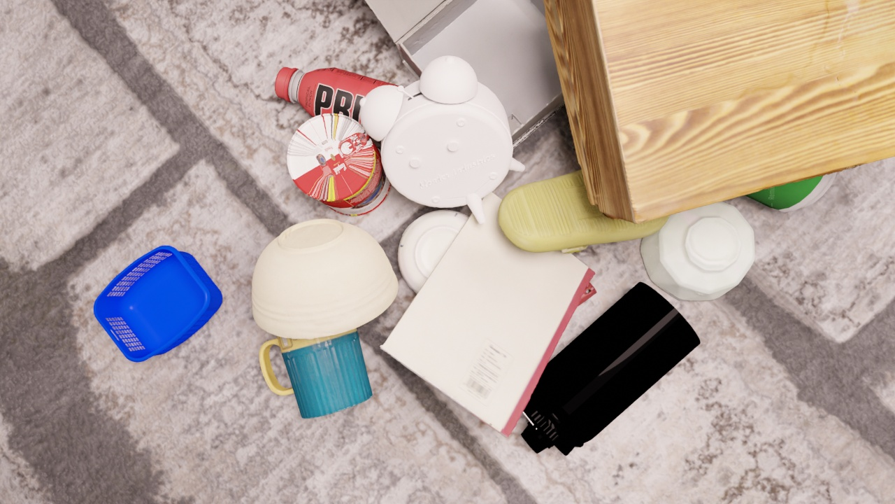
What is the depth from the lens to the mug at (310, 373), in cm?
68.7
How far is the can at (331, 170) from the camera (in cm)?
67.5
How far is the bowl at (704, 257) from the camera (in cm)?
67.6
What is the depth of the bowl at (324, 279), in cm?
64.5
